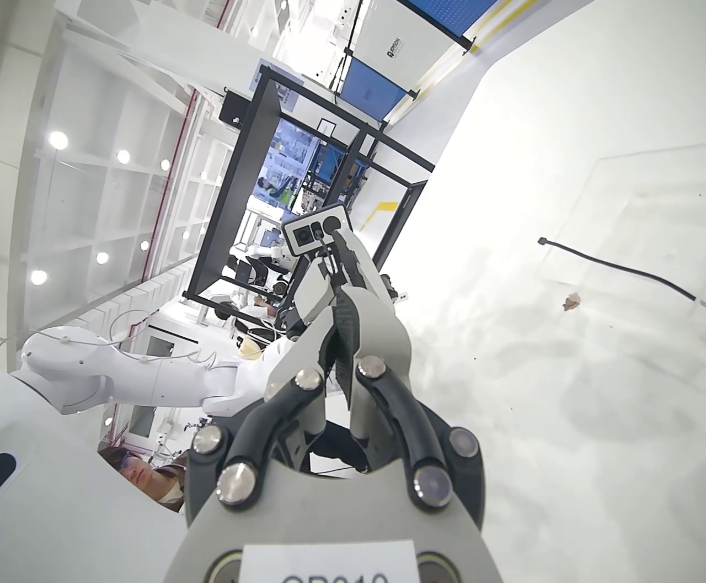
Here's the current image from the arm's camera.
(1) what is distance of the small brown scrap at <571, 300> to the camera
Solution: about 19.4 centimeters
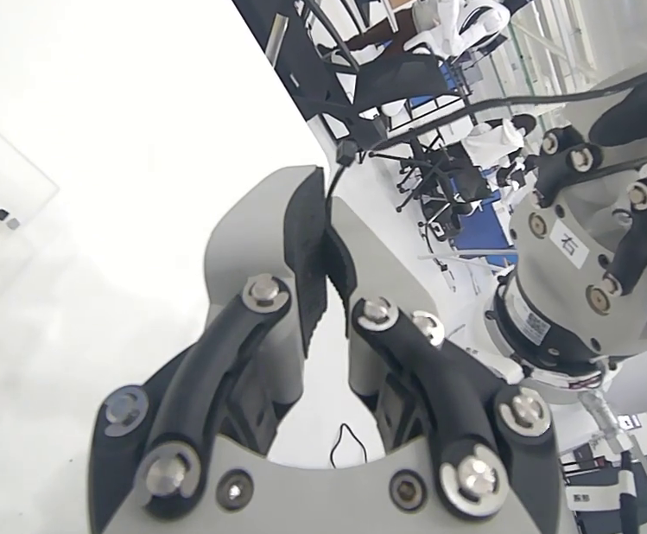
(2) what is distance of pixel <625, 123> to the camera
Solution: about 11.7 centimeters
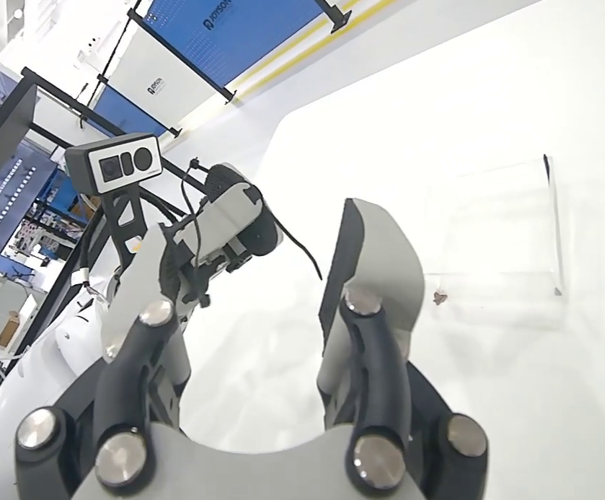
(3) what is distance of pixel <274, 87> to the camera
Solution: about 292.8 centimeters
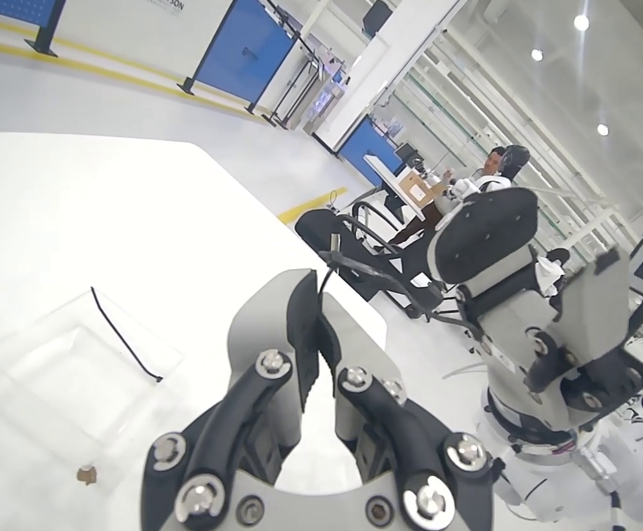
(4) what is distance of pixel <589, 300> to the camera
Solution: about 12.2 centimeters
